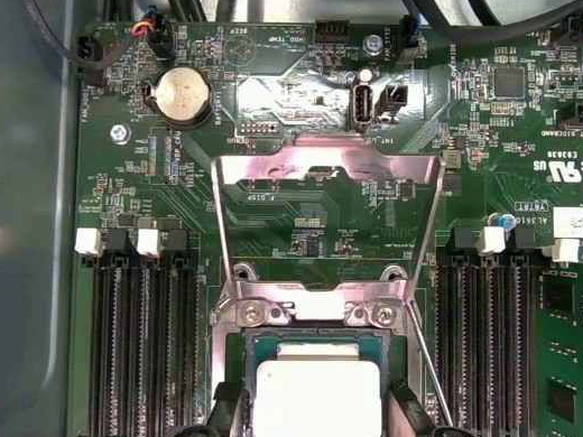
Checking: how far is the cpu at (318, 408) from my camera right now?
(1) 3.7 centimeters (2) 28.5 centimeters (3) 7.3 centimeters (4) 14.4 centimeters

(4)

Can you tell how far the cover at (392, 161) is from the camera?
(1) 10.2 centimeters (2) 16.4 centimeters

(2)

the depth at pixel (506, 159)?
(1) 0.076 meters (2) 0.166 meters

(2)

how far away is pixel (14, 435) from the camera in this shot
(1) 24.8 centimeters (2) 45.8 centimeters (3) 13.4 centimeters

(3)

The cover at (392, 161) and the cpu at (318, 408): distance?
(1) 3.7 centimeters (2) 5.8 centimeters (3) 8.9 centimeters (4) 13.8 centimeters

(3)

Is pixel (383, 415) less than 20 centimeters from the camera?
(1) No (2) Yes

(2)

